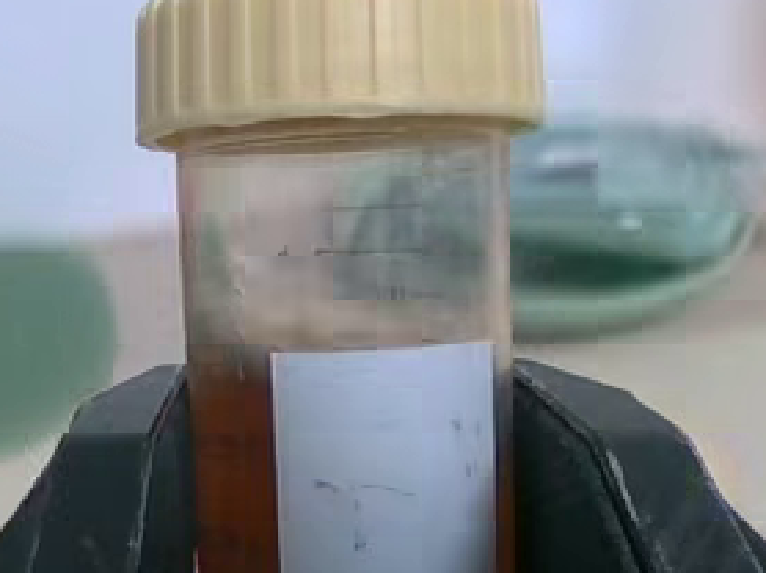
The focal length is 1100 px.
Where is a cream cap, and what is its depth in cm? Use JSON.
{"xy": [321, 37], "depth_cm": 7.9}
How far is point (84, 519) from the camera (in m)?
0.07
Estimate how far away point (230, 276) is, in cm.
8.8
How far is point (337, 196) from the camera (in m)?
0.08
